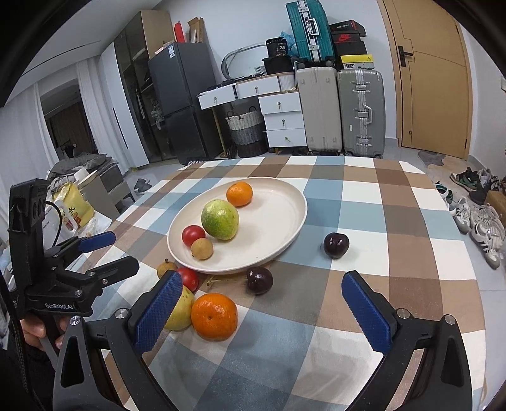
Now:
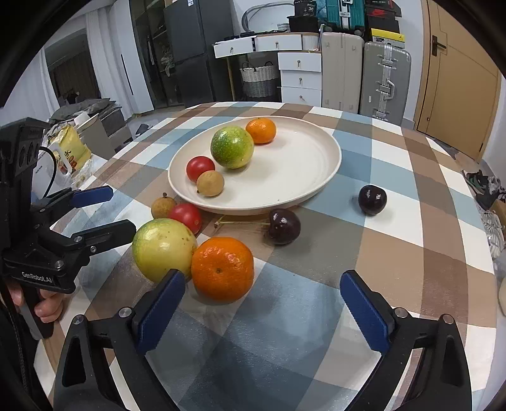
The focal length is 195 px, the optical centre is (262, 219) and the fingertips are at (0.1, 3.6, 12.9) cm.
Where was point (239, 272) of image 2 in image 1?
[224, 318]
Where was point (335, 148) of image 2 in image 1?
[302, 202]
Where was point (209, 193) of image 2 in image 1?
[202, 257]
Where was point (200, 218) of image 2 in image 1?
[196, 279]
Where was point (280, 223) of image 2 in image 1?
[254, 279]
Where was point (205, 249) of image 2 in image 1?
[199, 303]
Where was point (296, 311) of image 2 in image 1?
[274, 343]
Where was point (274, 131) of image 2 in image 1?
[251, 193]
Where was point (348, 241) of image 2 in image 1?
[316, 283]
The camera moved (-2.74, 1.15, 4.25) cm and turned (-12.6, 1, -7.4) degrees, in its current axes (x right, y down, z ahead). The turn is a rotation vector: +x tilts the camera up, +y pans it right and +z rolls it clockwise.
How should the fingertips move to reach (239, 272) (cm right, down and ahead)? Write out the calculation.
Match in image 1: (224, 318)
Lens distortion: too large to triangulate
Estimated depth: about 11.1 cm
Right of the camera: about -1.3 cm
Down from the camera: about 3.2 cm
Offset = (right, down, depth) - fingertips = (-1.3, 3.2, 11.1) - (0.1, 3.6, 12.9) = (-1.4, -0.4, -1.8) cm
Between the fingers? yes
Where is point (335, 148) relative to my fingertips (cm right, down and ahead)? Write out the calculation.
Match in image 1: (302, 202)
Lens distortion: too large to triangulate
Estimated depth: about 19.9 cm
Right of the camera: about 8.3 cm
Down from the camera: about -8.0 cm
Offset = (right, down, depth) - fingertips = (8.3, -8.0, 19.9) - (0.1, 3.6, 12.9) = (8.2, -11.6, 7.0) cm
Between the fingers? no
